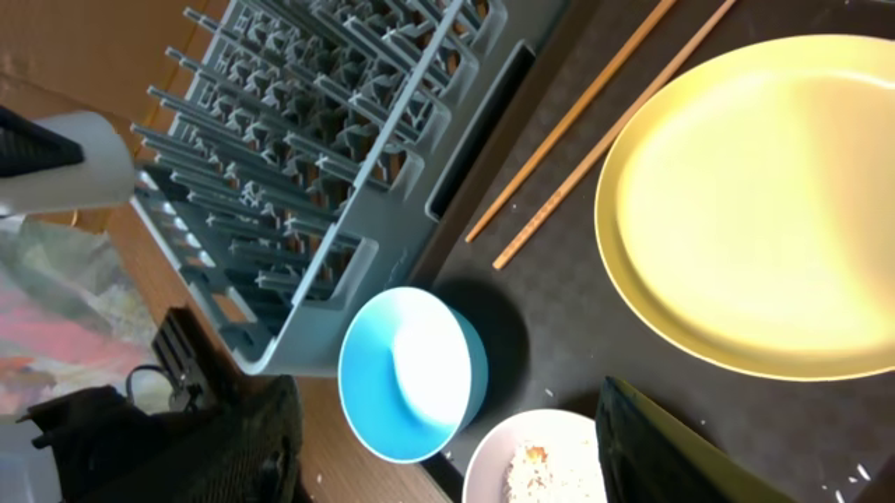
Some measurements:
Along the tool axis, the light blue bowl at <411, 358> sits beyond the tool tip by 23 centimetres.
The side-to-side move that centers the gripper on the yellow plate at <747, 187> is 18 centimetres to the right.
The axial distance from the jaws to the yellow plate at <747, 187> is 18 centimetres.
The lateral offset of the light blue bowl at <411, 358> from the gripper fingertips is 3 centimetres to the left.
